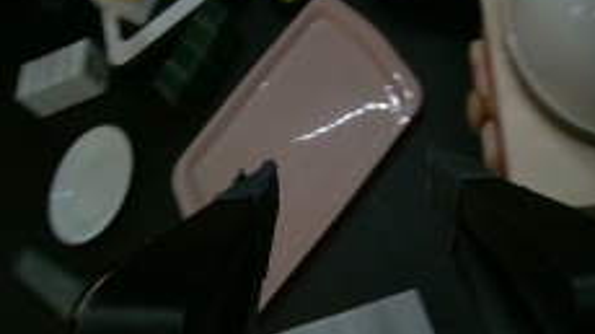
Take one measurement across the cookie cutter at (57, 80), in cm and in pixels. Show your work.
Actual size: about 10.9 cm
Endpoints: (17, 97), (105, 61)
Apparent size = sqrt((105 - 17)^2 + (97 - 61)^2) = 95 px
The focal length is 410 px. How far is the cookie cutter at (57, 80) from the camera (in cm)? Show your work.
Depth = focal length * actual size / apparent size = 410 * 10.9 / 95 = 47.0 cm
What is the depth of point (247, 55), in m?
0.445
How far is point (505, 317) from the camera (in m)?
0.108
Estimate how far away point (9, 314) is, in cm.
41.6
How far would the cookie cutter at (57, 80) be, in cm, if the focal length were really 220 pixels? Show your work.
Depth = focal length * actual size / apparent size = 220 * 10.9 / 95 = 25.2 cm
